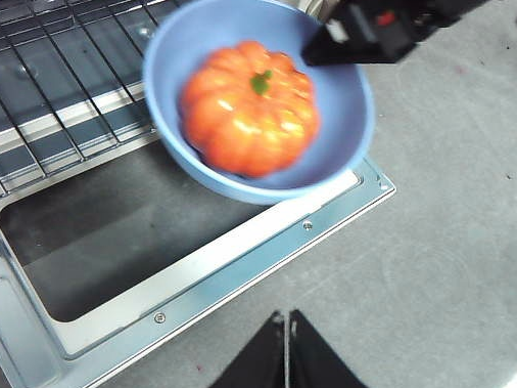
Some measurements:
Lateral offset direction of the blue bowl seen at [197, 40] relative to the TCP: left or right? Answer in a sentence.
Relative to the gripper, the blue bowl seen at [197, 40] is on the left.
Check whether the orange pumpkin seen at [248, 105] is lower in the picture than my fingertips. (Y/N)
N.
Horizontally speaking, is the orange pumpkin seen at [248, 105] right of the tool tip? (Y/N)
N
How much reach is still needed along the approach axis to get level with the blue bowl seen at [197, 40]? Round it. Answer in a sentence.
The fingertips would draw even with the blue bowl seen at [197, 40] after a forward move of 9 in.
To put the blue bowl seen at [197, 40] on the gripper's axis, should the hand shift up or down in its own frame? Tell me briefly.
Go up.
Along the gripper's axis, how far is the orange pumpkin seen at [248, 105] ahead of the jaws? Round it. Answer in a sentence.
The approach-axis offset between the TCP and the orange pumpkin seen at [248, 105] is 7 in.
